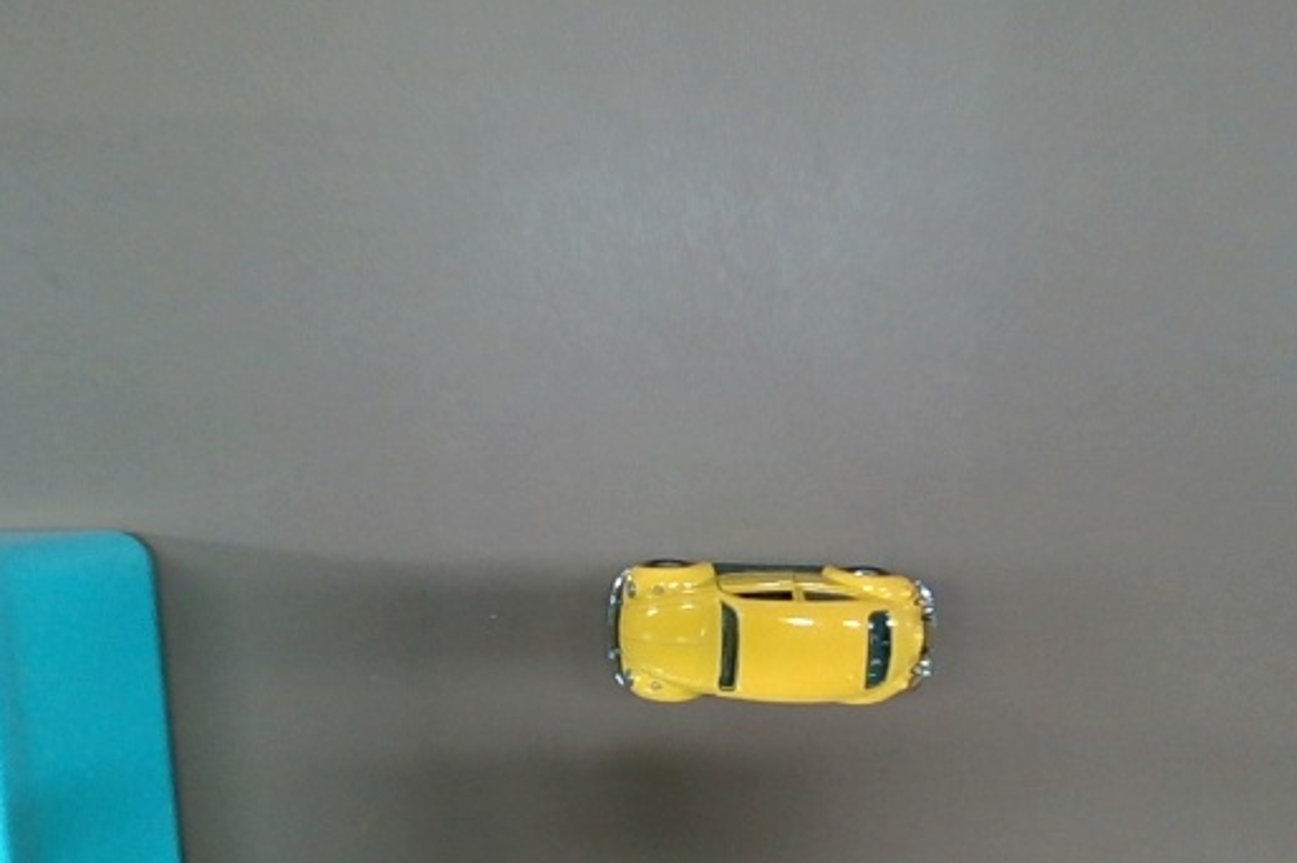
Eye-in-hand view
Question: Tell me how wide the yellow beetle car at pixel (768, 634) is. Measure in meters. Digits only.
Answer: 0.047

Question: real length of the yellow beetle car at pixel (768, 634)? Measure in meters. Digits only.
Answer: 0.109

Question: What's the camera depth reading for the teal bin at pixel (29, 861)? Measure in meters. Digits only.
Answer: 0.264

Question: Let me check the distance from the yellow beetle car at pixel (768, 634) to the teal bin at pixel (29, 861). Measure in meters. Digits only.
Answer: 0.219

